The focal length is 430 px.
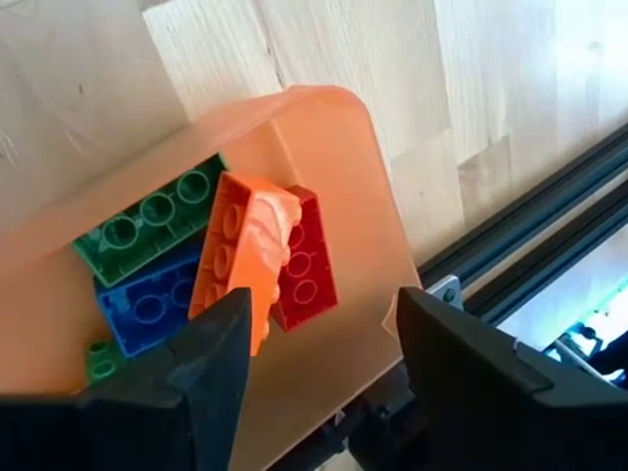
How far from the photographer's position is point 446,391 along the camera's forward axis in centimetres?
9.0

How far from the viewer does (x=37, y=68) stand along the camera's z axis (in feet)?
0.47

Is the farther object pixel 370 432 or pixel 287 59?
pixel 370 432

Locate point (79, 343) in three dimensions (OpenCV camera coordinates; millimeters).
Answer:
(-103, 47, 180)

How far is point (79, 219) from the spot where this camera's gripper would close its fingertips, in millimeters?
81

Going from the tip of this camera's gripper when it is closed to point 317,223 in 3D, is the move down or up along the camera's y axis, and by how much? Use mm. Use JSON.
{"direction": "up", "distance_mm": 24}

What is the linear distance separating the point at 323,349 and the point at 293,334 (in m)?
0.02

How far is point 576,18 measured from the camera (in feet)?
0.91

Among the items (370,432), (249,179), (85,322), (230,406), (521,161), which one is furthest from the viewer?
(521,161)

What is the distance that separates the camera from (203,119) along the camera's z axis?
0.18 meters

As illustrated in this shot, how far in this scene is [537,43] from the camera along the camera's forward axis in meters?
0.27

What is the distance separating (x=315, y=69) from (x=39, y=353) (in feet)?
0.57

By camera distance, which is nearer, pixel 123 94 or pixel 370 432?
pixel 123 94

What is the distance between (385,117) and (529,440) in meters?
0.19

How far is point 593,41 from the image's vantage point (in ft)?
0.97

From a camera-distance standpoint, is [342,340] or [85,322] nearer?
[85,322]

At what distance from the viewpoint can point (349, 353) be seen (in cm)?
23.1

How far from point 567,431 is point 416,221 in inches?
8.40

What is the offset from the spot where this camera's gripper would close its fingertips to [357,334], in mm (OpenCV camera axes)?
(19, 36, 126)

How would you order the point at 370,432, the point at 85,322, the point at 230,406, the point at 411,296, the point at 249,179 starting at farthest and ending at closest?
1. the point at 370,432
2. the point at 85,322
3. the point at 249,179
4. the point at 411,296
5. the point at 230,406

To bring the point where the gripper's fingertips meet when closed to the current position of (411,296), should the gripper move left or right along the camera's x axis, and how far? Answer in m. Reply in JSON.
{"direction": "right", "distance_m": 0.020}

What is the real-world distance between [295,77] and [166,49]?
5.8 cm

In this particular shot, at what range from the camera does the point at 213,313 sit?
83 mm

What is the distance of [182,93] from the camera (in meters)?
0.17

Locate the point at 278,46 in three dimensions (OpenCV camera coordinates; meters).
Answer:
(-0.016, -0.083, 0.186)

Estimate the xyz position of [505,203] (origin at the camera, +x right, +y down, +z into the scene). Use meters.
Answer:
(0.134, -0.023, 0.304)

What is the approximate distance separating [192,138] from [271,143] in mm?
46
